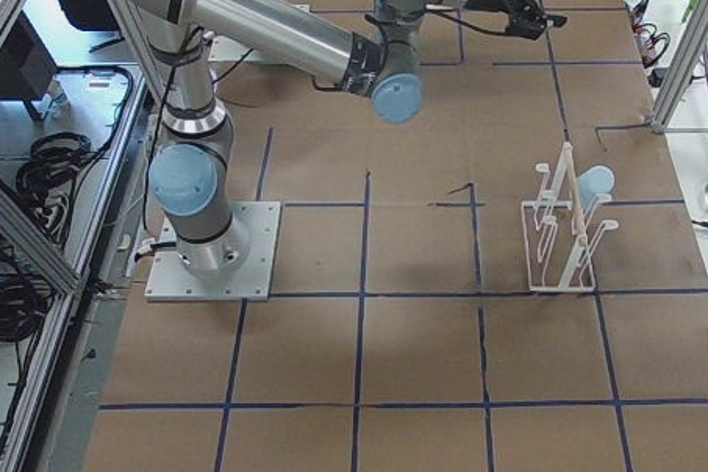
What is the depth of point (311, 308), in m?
1.168
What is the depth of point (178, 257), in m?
1.200
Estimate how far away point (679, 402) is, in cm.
105.8
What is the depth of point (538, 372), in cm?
109.2
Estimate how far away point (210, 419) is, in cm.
105.4
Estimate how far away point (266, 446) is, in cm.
102.9
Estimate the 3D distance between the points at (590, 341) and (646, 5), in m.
1.187
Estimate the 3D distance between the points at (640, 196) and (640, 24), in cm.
70.1
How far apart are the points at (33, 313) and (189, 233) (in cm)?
115.7
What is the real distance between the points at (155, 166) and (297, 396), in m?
0.486
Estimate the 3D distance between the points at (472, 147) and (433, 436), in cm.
72.3
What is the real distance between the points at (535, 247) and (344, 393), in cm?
50.8
